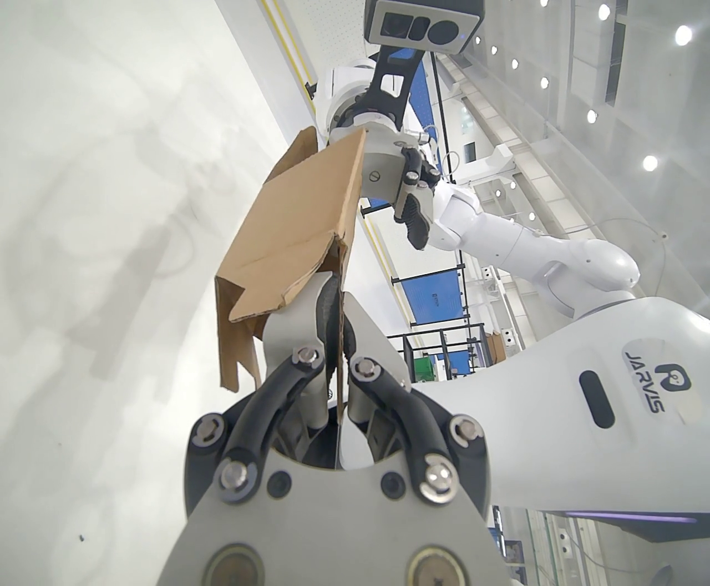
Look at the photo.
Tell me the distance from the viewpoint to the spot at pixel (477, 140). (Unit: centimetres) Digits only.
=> 564.7
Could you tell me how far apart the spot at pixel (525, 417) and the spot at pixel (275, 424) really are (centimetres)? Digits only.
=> 42.2
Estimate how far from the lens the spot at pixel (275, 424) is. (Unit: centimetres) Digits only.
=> 7.2
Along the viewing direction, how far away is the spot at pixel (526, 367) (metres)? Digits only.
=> 0.396
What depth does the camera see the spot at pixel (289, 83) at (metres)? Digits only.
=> 2.171
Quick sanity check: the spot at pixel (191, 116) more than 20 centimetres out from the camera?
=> Yes.
